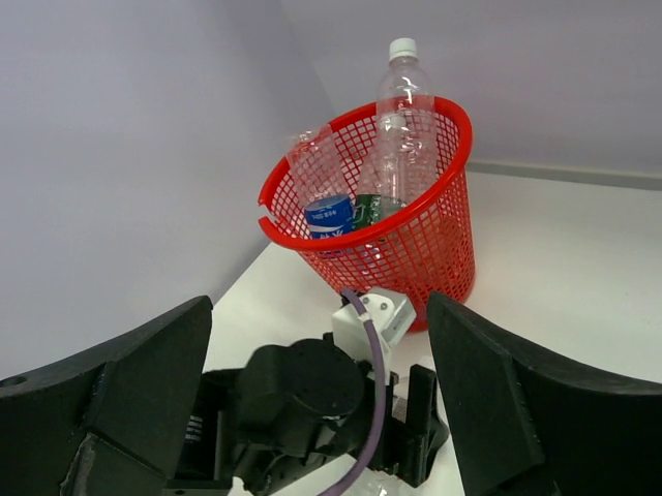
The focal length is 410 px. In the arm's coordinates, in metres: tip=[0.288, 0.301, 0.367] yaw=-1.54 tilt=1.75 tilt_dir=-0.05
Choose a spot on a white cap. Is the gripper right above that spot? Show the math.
White cap: pixel (403, 47)
Spot straight below the gripper: below the image
Gap right in the image ≈ 0.075 m
Gap up in the image ≈ 0.378 m
Image right, in the arm's axes = (cos(yaw), sin(yaw)) = (cos(-1.54), sin(-1.54)) = (0.031, -1.000)
Image up, in the arm's axes = (-sin(yaw), cos(yaw)) = (1.000, 0.031)
Move = gap right × image right + gap up × image up = 0.075 × (0.031, -1.000) + 0.378 × (1.000, 0.031) = (0.380, -0.063) m
Target = tip + move = (0.288, 0.301) + (0.380, -0.063) = (0.668, 0.238) m
Length of the move = √(0.380² + (-0.063)²) = 0.385 m
Lined up (within 0.02 m)? 0.385 ≥ 0.02, so no
